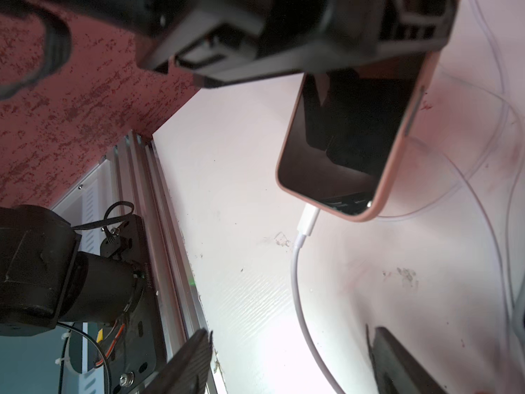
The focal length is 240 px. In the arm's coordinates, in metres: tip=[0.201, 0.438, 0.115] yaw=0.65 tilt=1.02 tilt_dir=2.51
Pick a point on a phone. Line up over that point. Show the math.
Phone: at (382, 93)
Going straight down, the gripper lands at: (345, 344)
Offset right in the picture ≈ 0.053 m
Offset up in the picture ≈ 0.100 m
Picture right, in the arm's axes = (cos(yaw), sin(yaw)) = (cos(0.65), sin(0.65)) = (0.796, 0.605)
Picture up, in the arm's axes = (-sin(yaw), cos(yaw)) = (-0.605, 0.796)
Move = offset right × picture right + offset up × picture up = 0.053 × (0.796, 0.605) + 0.100 × (-0.605, 0.796) = (-0.018, 0.112) m
New position = tip + move = (0.201, 0.438) + (-0.018, 0.112) = (0.183, 0.550) m
Distance to move = √((-0.018)² + 0.112²) = 0.113 m
Lined up before moving (within 0.02 m)? 0.113 ≥ 0.02, so no
